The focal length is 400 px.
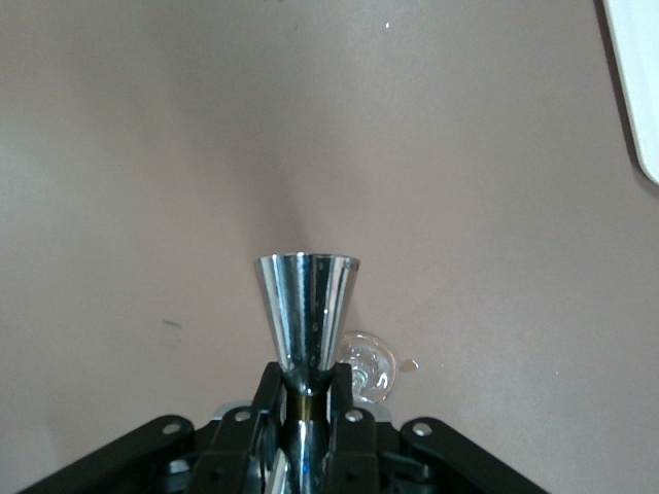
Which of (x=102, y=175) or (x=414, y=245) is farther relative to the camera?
(x=102, y=175)

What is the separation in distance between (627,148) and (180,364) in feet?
1.407

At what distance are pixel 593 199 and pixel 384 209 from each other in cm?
16.5

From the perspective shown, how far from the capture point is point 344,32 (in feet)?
1.091

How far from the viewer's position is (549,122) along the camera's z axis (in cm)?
31.5

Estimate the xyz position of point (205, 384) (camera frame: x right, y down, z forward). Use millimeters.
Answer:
(-123, 128, 383)

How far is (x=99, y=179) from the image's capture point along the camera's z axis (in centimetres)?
38.0

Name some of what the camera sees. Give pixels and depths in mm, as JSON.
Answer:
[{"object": "shiny metal jigger", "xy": [308, 313], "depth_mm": 139}]

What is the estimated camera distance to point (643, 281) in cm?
31.4

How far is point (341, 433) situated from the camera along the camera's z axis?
109mm

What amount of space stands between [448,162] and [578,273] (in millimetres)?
139

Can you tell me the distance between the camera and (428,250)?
0.339 meters

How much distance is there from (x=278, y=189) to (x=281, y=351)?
0.759 feet

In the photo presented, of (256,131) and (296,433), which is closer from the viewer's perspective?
(296,433)

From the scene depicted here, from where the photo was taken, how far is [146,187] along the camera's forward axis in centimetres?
37.3

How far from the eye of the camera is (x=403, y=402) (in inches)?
13.95

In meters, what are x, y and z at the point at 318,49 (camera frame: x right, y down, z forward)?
(-0.012, -0.171, 0.337)

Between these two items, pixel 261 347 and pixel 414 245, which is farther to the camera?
pixel 261 347
